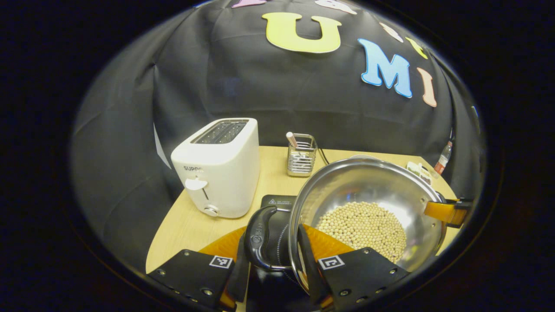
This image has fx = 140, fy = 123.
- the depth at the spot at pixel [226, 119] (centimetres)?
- The depth is 34.0 centimetres.
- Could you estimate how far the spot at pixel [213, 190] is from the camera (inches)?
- Approximately 8.3 inches.
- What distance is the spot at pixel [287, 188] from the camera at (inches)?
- The depth is 14.6 inches.
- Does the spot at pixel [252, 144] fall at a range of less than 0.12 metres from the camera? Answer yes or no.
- no
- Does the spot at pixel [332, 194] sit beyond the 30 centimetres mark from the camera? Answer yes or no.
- no
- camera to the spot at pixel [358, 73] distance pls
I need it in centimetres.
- Somewhere near 40.2 centimetres.
